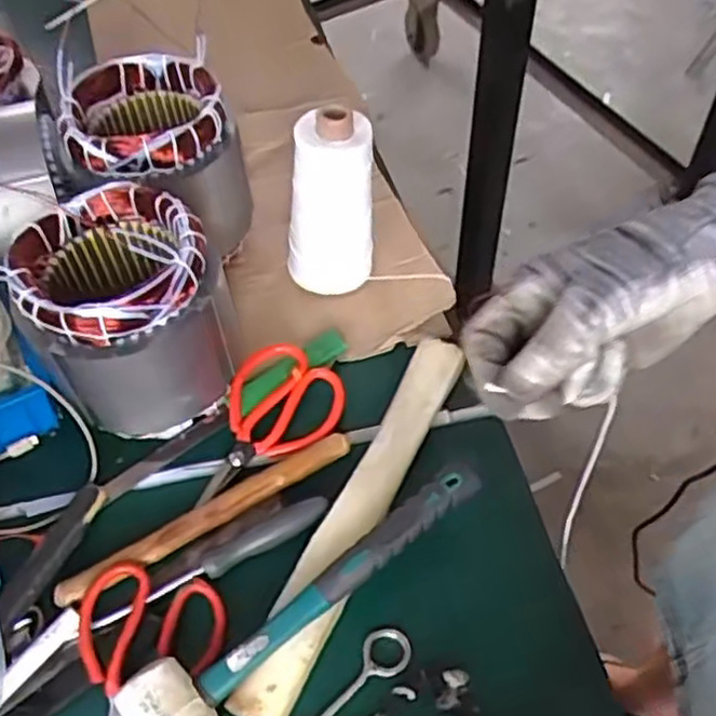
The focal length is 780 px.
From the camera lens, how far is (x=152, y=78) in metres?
0.712

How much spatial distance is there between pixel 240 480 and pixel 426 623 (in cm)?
18.2

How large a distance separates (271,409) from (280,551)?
0.406 feet

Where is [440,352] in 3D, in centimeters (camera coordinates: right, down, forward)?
(6.9, -0.4, 66.6)

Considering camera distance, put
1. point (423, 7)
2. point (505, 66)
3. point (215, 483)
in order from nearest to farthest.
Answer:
1. point (215, 483)
2. point (505, 66)
3. point (423, 7)

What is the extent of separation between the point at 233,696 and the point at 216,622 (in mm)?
58

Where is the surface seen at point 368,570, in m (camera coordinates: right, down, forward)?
(0.007, 0.148, 0.533)

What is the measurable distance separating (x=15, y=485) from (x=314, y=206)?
1.148 ft

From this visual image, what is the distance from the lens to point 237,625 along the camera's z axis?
0.547 m

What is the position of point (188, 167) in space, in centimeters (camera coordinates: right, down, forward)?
(-14.2, -15.8, 65.5)

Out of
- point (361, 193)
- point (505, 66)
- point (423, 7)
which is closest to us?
point (361, 193)

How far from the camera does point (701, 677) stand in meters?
0.585

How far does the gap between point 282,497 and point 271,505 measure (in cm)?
1.1

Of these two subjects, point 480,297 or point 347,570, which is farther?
point 480,297

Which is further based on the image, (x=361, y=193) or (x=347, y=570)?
(x=361, y=193)

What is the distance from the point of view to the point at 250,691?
500mm

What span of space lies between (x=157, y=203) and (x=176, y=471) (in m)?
0.215

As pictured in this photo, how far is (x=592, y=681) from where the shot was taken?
1.705ft

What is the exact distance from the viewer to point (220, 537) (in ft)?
1.952

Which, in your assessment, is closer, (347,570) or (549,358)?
(549,358)

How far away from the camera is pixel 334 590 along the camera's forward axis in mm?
528

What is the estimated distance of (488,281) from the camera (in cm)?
143.6

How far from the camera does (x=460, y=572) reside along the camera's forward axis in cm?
56.2
